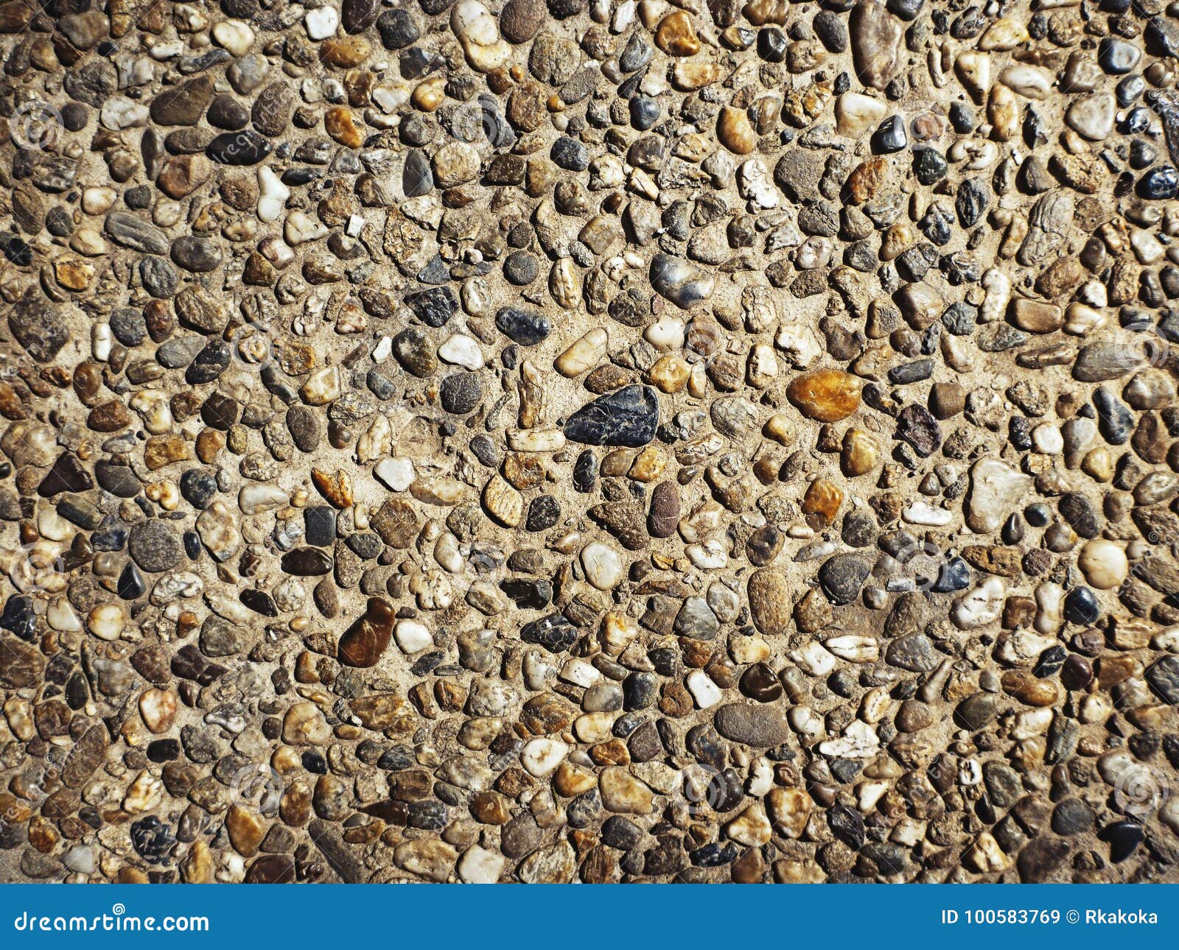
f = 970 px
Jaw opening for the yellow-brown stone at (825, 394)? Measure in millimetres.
16
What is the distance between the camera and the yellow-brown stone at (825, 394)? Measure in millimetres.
215
